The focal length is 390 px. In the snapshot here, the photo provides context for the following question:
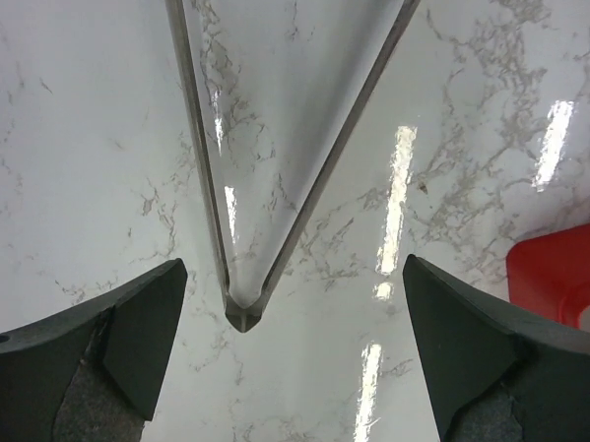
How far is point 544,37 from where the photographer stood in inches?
8.04

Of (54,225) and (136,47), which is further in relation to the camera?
(54,225)

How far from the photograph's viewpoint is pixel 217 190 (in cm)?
23.3

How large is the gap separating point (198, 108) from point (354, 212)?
0.110 meters

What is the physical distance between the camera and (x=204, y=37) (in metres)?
0.202

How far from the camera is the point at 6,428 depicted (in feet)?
0.204

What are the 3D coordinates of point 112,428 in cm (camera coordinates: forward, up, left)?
(9.2, -5.0, 4.4)

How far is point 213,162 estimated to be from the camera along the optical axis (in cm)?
22.7

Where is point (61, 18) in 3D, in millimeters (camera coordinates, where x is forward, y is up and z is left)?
(197, 105, 120)

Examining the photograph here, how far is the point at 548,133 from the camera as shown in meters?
0.223

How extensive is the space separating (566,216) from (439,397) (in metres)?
0.190

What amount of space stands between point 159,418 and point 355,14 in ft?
1.031

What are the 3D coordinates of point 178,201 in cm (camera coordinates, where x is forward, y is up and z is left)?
(23.5, 1.2, 7.1)

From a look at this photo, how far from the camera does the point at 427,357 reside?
0.126 meters

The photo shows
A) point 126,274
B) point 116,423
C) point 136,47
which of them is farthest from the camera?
point 126,274

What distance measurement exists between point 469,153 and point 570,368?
0.188m

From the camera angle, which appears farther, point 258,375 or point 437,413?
point 258,375

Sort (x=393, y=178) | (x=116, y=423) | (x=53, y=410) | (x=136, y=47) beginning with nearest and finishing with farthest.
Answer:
1. (x=53, y=410)
2. (x=116, y=423)
3. (x=136, y=47)
4. (x=393, y=178)

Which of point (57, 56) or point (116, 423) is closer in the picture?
point (116, 423)

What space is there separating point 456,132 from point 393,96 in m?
0.043

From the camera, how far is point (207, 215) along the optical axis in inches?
9.40

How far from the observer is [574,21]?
0.201 metres

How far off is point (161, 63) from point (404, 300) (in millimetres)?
210
